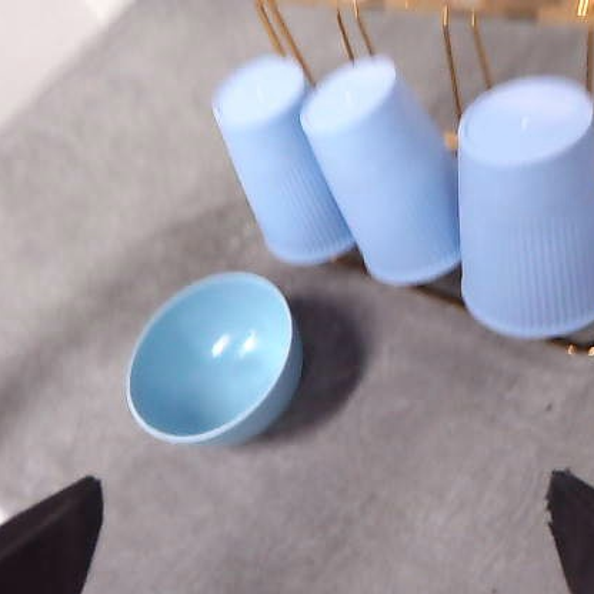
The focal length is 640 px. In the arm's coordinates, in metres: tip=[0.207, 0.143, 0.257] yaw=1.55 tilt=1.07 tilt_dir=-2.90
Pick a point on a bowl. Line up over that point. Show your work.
Bowl: pixel (216, 359)
Going straight down, the gripper lands: below the image
Offset right in the image: about -0.178 m
Offset up in the image: about 0.211 m
Image right, in the arm's axes = (cos(yaw), sin(yaw)) = (cos(1.55), sin(1.55)) = (0.021, 1.000)
Image up, in the arm's axes = (-sin(yaw), cos(yaw)) = (-1.000, 0.021)
Move = offset right * image right + offset up * image up = -0.178 * (0.021, 1.000) + 0.211 * (-1.000, 0.021) = (-0.215, -0.174) m
New position = tip + move = (0.207, 0.143) + (-0.215, -0.174) = (-0.008, -0.031) m
Length of the move = sqrt((-0.215)^2 + (-0.174)^2) = 0.277 m
Already lined up (within 0.02 m)? 0.277 >= 0.02, so no
